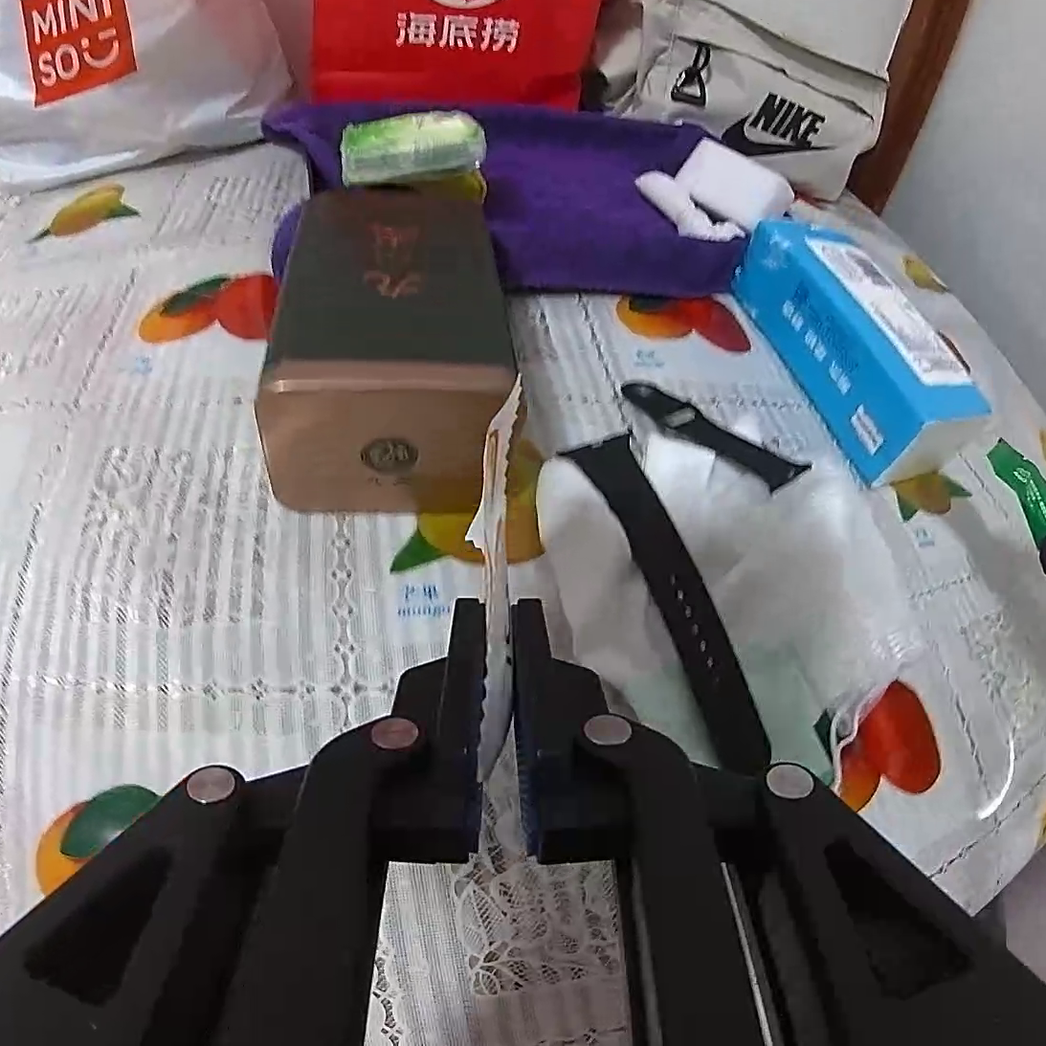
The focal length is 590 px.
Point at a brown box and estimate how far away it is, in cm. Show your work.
Location: (389, 356)
Edge pixels: (268, 346), (513, 349)
Size in pixels = √((513 - 268)² + (349 - 346)²) = 245 px
Real size ≈ 7.5 cm
Distance from the camera = focal length × real size / size in pixels = 590 × 7.5 / 245 = 18.1 cm
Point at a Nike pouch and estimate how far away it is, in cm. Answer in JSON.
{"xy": [752, 99], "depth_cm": 42.5}
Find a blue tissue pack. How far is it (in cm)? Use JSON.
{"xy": [858, 348], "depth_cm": 24.6}
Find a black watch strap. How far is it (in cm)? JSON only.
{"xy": [656, 558], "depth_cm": 18.9}
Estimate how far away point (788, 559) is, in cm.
20.4
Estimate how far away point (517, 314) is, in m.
0.29
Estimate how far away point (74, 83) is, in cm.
25.3
